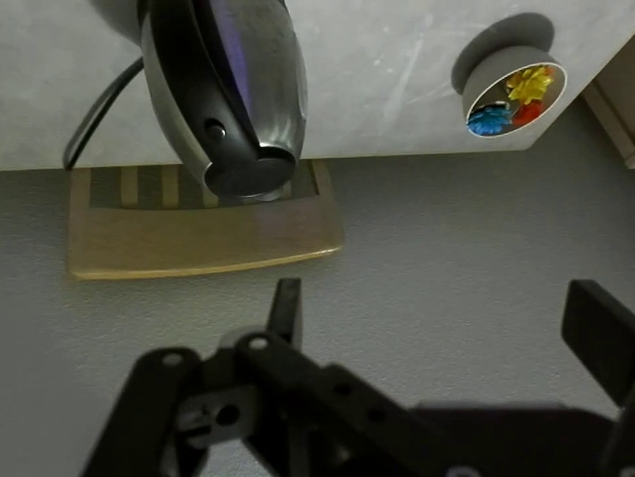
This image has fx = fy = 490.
Prompt: Checking: how far is the point located at (190, 67) from the spot at pixel (460, 366)? Tell me briefly.
Response: Approximately 25.5 inches.

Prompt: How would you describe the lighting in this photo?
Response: The lighting is rather dim, with the black gripper in the foreground looking very dark.

Prompt: How far off is the point located at (190, 67) from whoever took this picture? Tell me briefly.
Response: 15.2 inches, roughly.

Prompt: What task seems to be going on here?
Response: Unclear; the gripper isn't holding anything visible

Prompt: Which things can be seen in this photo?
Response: Kettle, chair, table, white cup with colourful items, gripper

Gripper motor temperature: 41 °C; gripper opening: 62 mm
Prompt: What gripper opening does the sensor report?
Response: 62 mm

